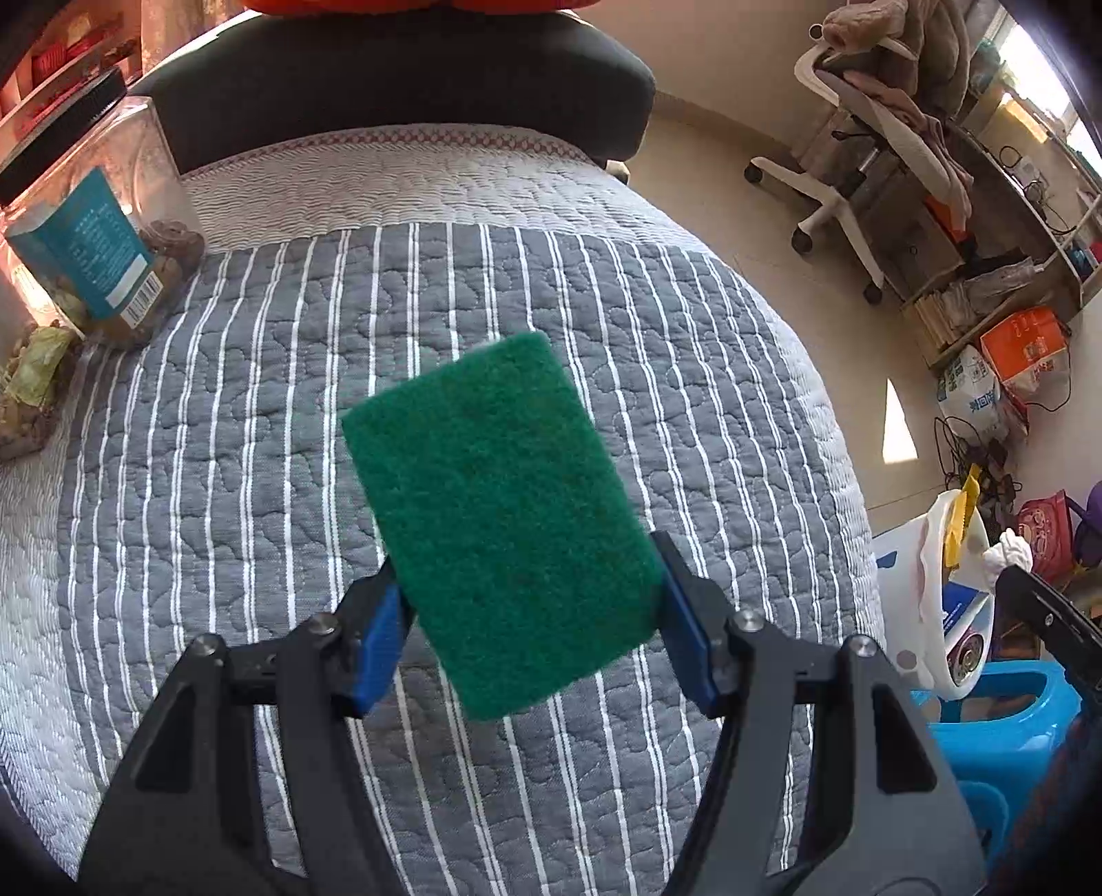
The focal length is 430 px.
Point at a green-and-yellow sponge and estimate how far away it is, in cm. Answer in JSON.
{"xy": [500, 509], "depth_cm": 9.6}
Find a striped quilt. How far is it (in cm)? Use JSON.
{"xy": [242, 427], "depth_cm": 17.2}
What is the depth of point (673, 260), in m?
0.27
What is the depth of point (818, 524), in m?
0.22
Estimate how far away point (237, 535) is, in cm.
15.4
